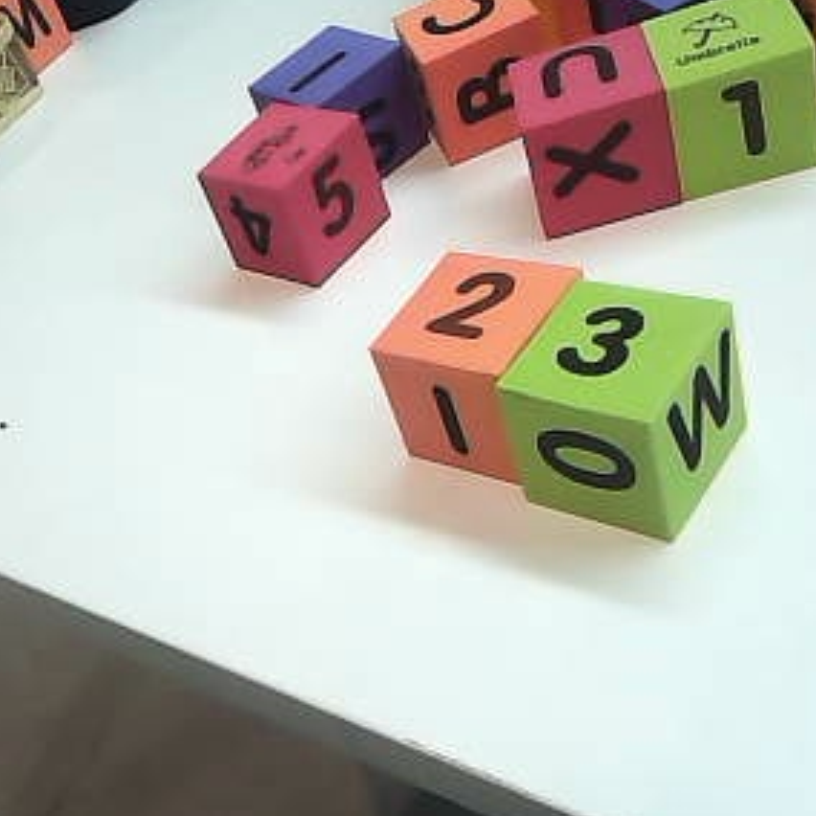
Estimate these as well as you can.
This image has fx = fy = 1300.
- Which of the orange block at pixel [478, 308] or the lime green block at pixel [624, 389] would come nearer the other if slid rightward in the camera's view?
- the orange block
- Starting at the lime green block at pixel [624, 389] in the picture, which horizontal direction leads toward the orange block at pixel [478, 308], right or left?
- left
